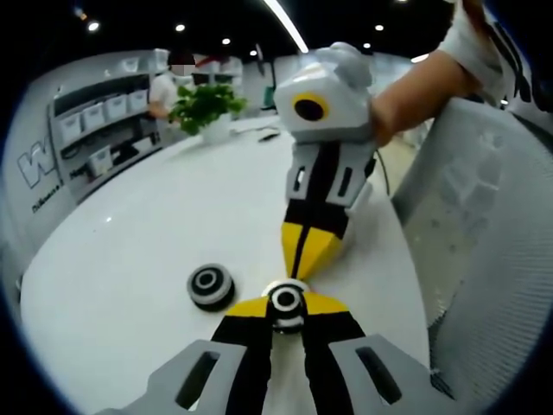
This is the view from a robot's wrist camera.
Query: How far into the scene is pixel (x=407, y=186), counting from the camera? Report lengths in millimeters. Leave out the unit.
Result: 229
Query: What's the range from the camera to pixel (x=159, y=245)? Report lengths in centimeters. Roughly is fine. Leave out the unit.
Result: 21
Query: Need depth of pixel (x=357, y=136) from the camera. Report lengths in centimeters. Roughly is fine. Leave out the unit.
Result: 13
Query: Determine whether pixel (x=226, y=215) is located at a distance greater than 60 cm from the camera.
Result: No
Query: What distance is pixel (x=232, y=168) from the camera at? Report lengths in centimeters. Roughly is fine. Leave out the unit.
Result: 43
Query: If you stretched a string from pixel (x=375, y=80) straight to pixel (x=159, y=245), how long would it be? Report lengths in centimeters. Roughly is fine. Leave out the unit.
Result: 545
